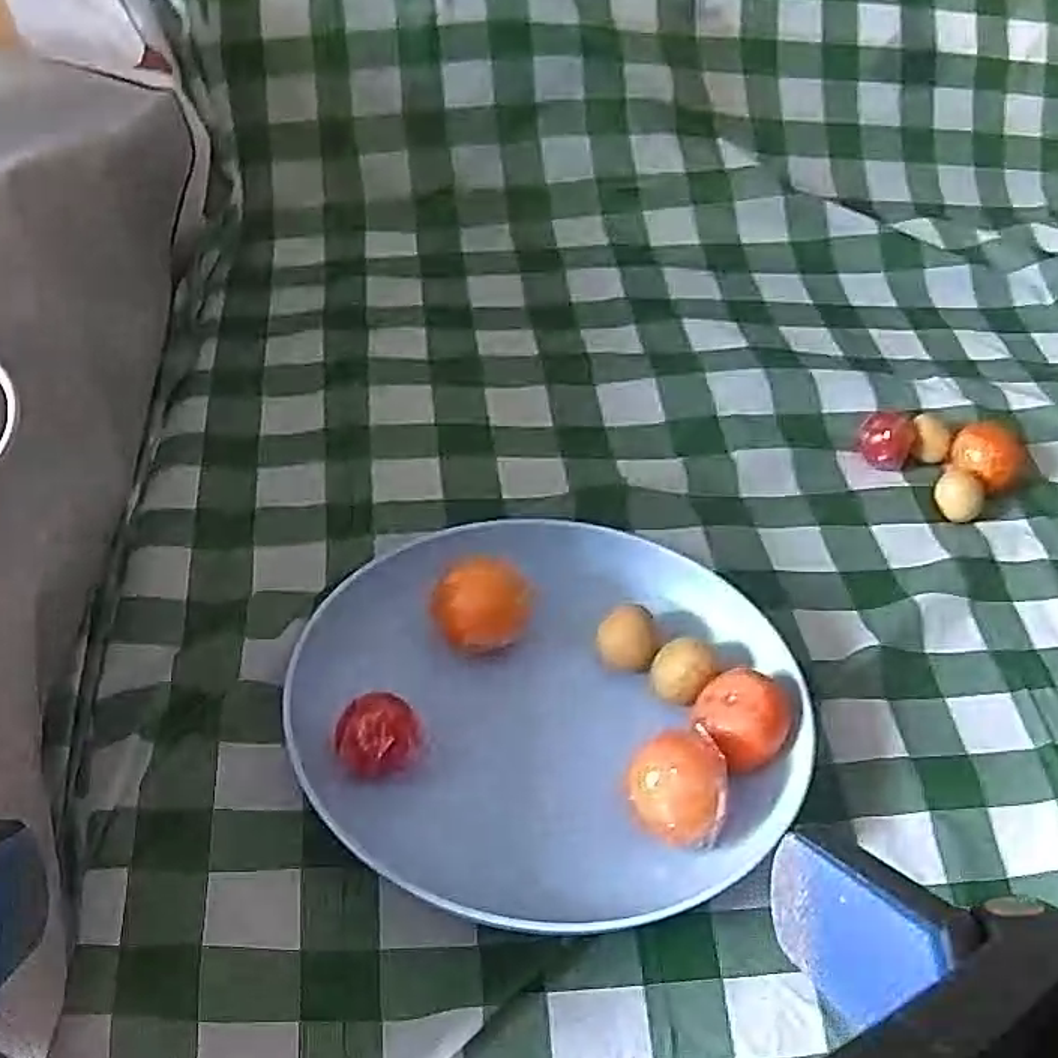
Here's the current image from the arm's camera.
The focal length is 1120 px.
(1) Standing equally far from each, which of the orange @ [477, 601] or the light blue plate @ [510, 824] would call for the shorter focal length to fill the shot?
A: the orange
B: the light blue plate
Solution: B
(2) Would the gripper need to open less wide for the orange @ [477, 601] than for the light blue plate @ [510, 824]?
A: yes
B: no
Solution: A
